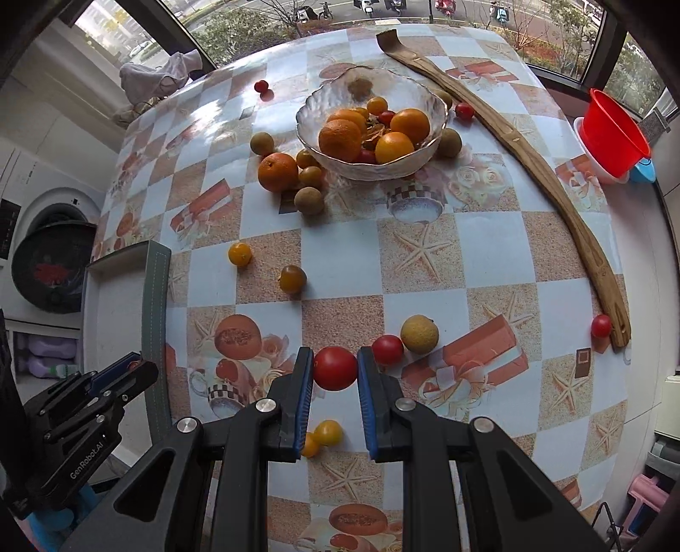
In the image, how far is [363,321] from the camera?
199 millimetres

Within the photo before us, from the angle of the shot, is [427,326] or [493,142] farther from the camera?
[493,142]

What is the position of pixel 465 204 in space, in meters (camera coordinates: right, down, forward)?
(0.112, -0.073, 0.192)

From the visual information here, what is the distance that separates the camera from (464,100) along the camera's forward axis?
198mm

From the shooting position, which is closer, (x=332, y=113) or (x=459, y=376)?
(x=459, y=376)

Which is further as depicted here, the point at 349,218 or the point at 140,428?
the point at 140,428

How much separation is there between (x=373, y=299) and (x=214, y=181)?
227 millimetres

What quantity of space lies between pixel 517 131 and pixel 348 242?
21.2 cm

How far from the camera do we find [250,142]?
10.37 inches

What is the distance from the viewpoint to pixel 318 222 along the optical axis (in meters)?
0.22

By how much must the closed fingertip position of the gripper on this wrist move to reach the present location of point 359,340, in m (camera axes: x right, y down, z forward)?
(0.019, 0.002, 0.068)

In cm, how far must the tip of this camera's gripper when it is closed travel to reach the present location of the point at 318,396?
8.5

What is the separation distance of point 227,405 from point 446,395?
193mm

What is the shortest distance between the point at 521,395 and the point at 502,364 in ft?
0.11

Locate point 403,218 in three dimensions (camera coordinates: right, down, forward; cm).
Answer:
(5.8, -5.9, 20.4)

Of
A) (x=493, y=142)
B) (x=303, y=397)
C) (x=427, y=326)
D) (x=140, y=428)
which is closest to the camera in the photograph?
(x=303, y=397)

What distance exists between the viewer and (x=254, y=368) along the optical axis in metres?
0.21

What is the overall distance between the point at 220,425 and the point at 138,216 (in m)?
0.38

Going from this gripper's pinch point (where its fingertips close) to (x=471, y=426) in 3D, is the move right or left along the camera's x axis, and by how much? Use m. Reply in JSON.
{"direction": "right", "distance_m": 0.039}

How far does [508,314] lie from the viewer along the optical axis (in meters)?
0.17

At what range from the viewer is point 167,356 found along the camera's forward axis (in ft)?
0.80

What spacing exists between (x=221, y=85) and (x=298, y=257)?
1.206 feet

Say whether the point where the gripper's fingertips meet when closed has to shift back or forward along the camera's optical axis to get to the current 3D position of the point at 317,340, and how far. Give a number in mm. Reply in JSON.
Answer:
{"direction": "forward", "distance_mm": 76}

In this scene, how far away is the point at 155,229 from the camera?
28.2cm

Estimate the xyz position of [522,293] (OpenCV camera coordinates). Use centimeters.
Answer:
(15.1, 0.2, 16.9)

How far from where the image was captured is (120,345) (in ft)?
0.87

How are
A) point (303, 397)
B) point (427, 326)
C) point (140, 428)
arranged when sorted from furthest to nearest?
point (140, 428) > point (427, 326) > point (303, 397)
